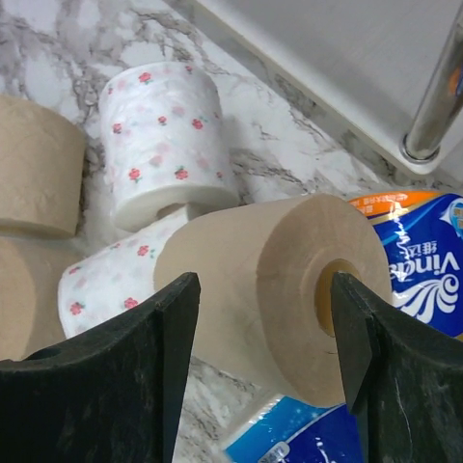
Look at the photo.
<question>Which should a helper touch first if told to work through the objects from left to right in this photo, the tan-brown paper towel roll at column 265, row 259 or the tan roll at column 14, row 274?</question>
<answer>the tan roll</answer>
<question>To push the tan-brown paper towel roll at column 265, row 259 away from the tan roll at column 14, row 274, should I put my hand on the left or right side of the tan-brown paper towel roll at column 265, row 259, as seen from the camera?</question>
<answer>left</answer>
